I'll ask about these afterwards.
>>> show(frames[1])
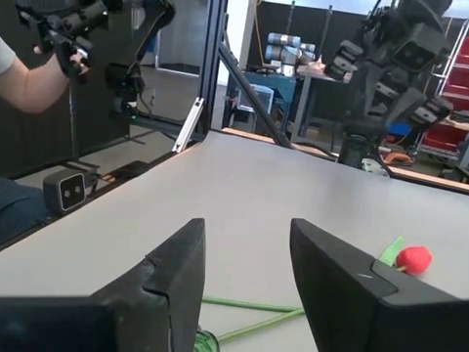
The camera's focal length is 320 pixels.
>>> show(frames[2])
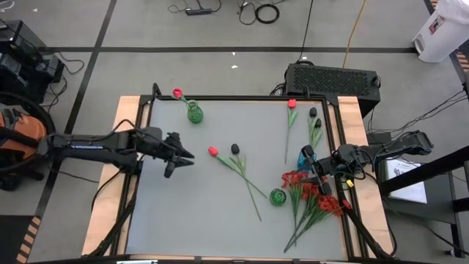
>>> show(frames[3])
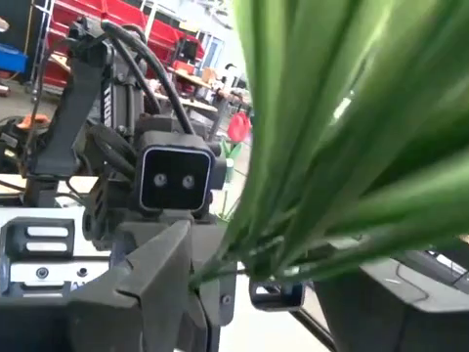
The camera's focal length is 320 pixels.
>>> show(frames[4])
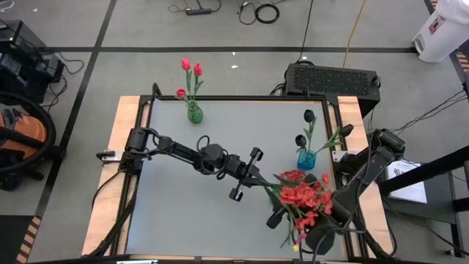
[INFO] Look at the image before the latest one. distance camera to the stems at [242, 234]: 0.08 m.
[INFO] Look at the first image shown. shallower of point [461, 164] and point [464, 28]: Point [461, 164].
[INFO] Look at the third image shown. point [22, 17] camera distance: 3.22 m.
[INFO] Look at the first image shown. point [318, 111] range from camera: 3.46 m.
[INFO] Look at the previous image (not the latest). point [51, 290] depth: 0.17 m.
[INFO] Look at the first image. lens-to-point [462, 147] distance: 3.04 m.
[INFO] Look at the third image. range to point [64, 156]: 0.54 m.
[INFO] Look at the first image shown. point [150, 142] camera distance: 3.21 m.
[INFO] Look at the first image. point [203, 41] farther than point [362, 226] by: 0.21 m.
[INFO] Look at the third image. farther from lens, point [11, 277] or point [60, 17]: Point [60, 17].
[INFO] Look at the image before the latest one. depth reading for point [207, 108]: 3.73 m.
